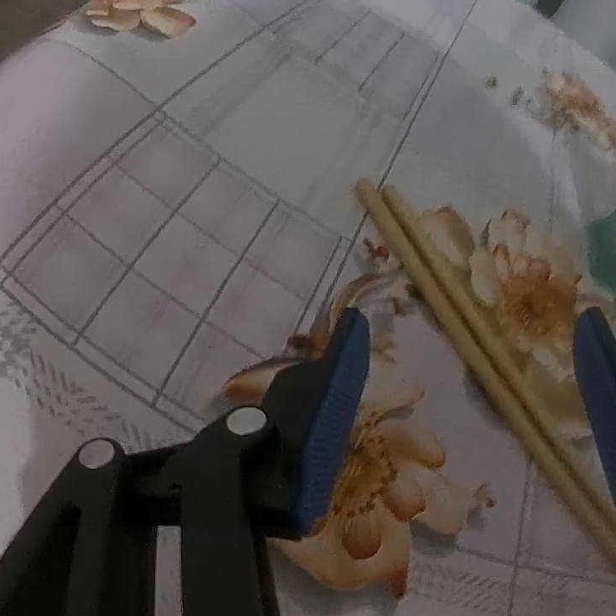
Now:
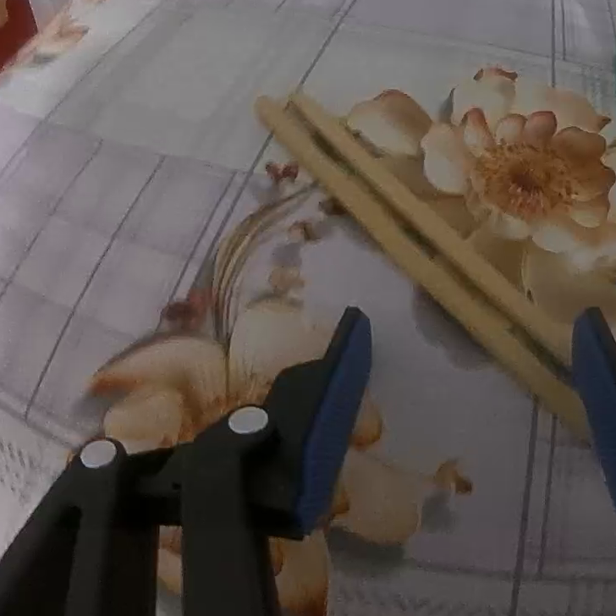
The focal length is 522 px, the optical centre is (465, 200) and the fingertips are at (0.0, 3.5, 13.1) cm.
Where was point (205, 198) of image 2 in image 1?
[318, 252]
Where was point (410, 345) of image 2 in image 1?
[462, 406]
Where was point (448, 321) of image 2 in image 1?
[484, 394]
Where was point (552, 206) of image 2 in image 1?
[544, 332]
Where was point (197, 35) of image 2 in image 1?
[296, 82]
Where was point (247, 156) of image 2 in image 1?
[349, 226]
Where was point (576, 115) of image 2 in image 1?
[562, 267]
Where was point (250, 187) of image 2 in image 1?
[353, 255]
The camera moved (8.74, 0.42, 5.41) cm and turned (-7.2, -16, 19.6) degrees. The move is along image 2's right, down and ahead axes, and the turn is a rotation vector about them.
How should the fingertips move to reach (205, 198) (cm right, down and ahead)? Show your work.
Same point in image 1: (318, 252)
Lens distortion: too large to triangulate
Estimated depth ≈ 15.2 cm
Right of the camera ≈ -8.3 cm
Down from the camera ≈ -0.1 cm
From the fingertips = (right, down, depth) − fingertips = (-8.3, -0.1, 15.2) − (0.0, 3.5, 13.1) = (-8.3, -3.6, 2.1) cm
Would closing now pinch that exact spot? no
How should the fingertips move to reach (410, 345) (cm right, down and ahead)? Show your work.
Same point in image 1: (462, 406)
Lens distortion: small
Corrected for the turn = (462, 406) rotated by (7.2, 16, -19.6) degrees = (667, 307)
Disparity in x = 667 − 410 = 257 px
Pixels from centre = 667 − 465 = 202 px
Depth = (focal length × move right − pixels from centre × move ahead) / disparity = (522 × 8.74 − 202 × 5.41) / 257 = (4562.28 − 1092.82) / 257 = 3469.46 / 257 = 13.5 cm
Right of the camera ≈ -1.5 cm
Down from the camera ≈ 3.9 cm
From the fingertips = (right, down, depth) − fingertips = (-1.5, 3.9, 13.5) − (0.0, 3.5, 13.1) = (-1.5, 0.4, 0.4) cm
Would closing now pinch that exact spot? yes
